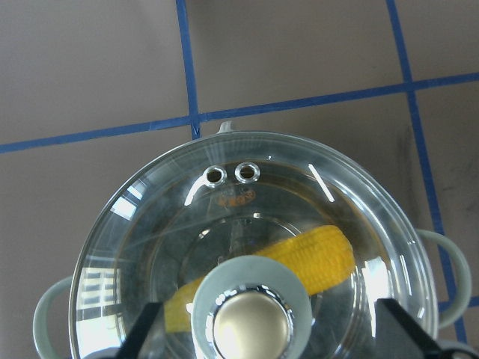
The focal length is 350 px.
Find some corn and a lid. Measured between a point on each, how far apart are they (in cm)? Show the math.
Corn: at (318, 256), depth ≈ 26.9 cm
Lid: at (157, 261), depth ≈ 29.2 cm
Gap in the image plane ≈ 13.1 cm
Depth gap = 29.2 − 26.9 = 2.3 cm
Total distance = √(gap in the image plane² + depth gap²) = √(13.1² + 2.3²) = 13.3 cm
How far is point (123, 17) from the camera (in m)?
0.41
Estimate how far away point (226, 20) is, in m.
0.40
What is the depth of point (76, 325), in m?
0.23
